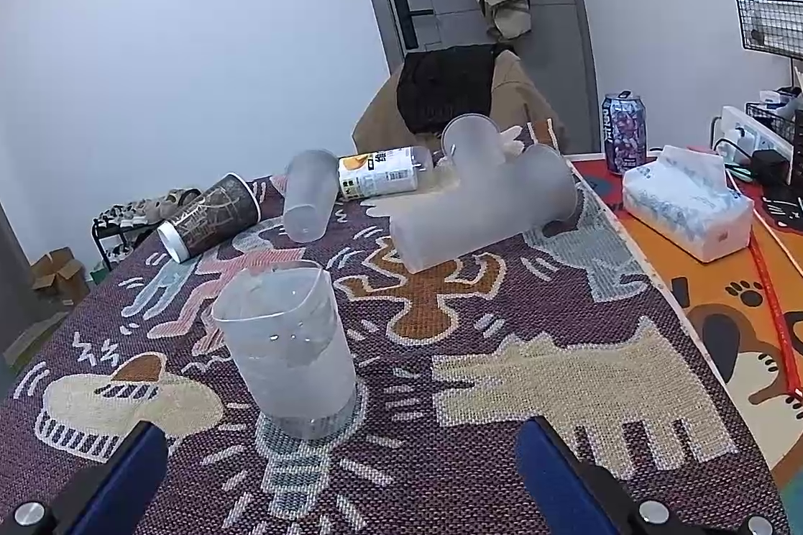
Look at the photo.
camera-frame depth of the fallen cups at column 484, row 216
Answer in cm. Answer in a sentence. Seen from the camera, the fallen cups at column 484, row 216 lies at a depth of 40.1cm.
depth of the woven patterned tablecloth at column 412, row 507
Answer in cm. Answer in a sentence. Seen from the camera, the woven patterned tablecloth at column 412, row 507 lies at a depth of 22.2cm.
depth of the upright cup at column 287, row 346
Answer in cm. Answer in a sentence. Seen from the camera, the upright cup at column 287, row 346 lies at a depth of 23.6cm.
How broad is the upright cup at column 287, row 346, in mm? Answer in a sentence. From the image, the width of the upright cup at column 287, row 346 is estimated at 65mm.
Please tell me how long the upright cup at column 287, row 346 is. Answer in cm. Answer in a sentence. The overall length of the upright cup at column 287, row 346 works out to 11.2cm.
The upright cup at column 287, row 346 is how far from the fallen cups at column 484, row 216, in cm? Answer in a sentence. From the fallen cups at column 484, row 216 to the upright cup at column 287, row 346 it is 25.5cm.
